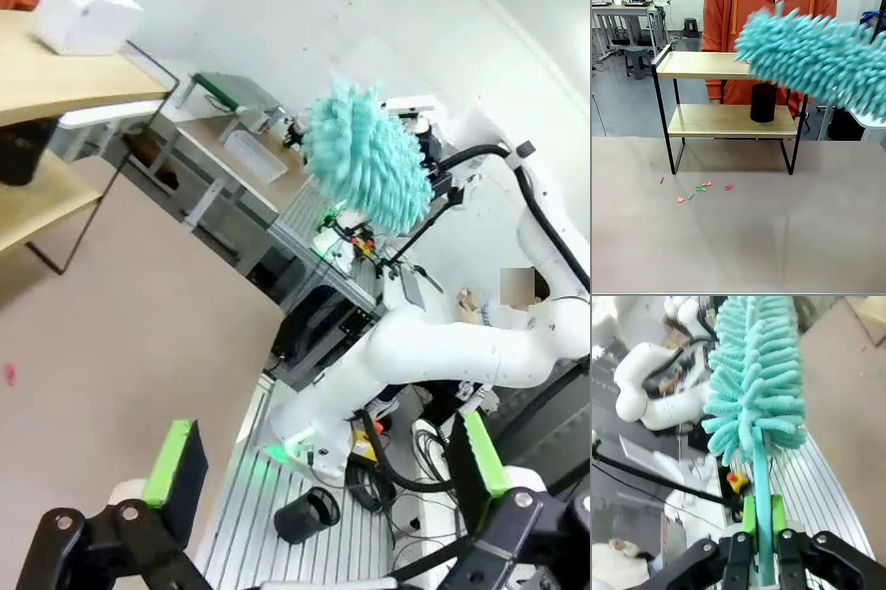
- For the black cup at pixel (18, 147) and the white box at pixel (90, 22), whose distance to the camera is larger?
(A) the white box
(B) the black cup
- B
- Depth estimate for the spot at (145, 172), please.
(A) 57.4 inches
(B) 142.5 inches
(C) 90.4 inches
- B
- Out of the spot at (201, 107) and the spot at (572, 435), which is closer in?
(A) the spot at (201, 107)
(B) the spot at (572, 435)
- B
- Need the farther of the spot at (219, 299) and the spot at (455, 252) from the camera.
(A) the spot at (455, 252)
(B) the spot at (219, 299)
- A
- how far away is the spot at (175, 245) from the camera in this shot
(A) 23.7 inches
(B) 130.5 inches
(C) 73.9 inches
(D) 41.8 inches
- D
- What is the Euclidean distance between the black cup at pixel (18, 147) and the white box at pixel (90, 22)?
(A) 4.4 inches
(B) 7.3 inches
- B
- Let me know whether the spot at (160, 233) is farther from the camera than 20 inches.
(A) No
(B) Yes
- B
